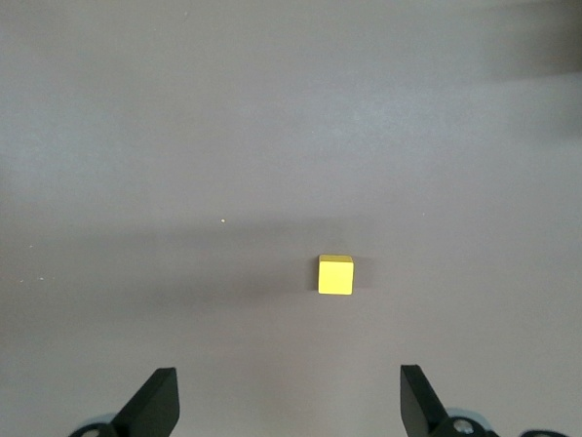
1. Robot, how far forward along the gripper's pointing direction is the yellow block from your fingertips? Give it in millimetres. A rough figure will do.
381
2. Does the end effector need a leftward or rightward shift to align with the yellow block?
right
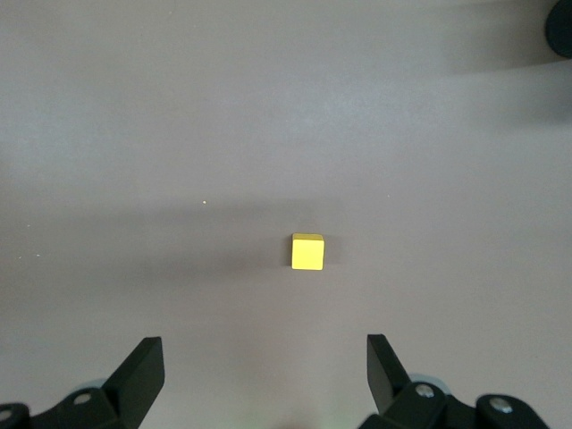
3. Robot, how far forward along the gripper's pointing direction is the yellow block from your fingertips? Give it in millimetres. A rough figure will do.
381
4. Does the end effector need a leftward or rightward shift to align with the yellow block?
right
